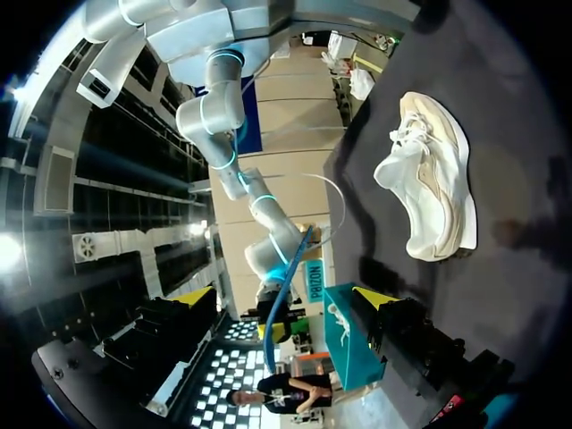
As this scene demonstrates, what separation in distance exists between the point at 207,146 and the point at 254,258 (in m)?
0.363

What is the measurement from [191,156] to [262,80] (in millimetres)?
6180

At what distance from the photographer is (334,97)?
7.253 feet

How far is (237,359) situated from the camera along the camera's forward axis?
219.46 inches

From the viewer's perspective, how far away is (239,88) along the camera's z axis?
43.1 centimetres

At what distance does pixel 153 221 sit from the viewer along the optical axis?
5198 millimetres

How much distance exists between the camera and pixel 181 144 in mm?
6422

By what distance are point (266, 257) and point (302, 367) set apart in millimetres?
2891

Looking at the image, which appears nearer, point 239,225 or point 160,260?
point 239,225

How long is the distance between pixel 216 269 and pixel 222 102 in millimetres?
7942

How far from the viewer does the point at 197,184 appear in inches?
278.24

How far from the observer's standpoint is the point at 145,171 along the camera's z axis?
15.563 feet

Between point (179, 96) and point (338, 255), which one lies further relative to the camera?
point (179, 96)

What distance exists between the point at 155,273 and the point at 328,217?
230.88 inches

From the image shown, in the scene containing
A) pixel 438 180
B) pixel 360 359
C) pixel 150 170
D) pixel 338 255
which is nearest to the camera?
pixel 438 180

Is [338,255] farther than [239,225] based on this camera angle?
No

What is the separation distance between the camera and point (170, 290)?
18.684 ft

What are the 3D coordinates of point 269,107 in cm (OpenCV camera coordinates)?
(-19.7, -147.7, 219.9)

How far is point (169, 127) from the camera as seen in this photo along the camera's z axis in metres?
5.576

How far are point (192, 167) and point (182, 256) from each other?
3.747m

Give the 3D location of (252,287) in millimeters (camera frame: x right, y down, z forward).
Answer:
(-455, 979, 2557)

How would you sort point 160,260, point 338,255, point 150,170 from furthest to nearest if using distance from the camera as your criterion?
point 160,260 → point 150,170 → point 338,255

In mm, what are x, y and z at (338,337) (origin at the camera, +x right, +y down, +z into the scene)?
(264, 579, 766)
